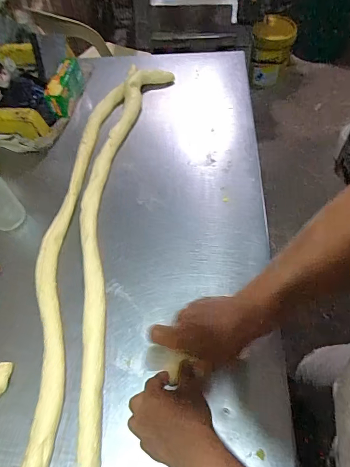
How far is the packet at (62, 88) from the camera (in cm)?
85.8
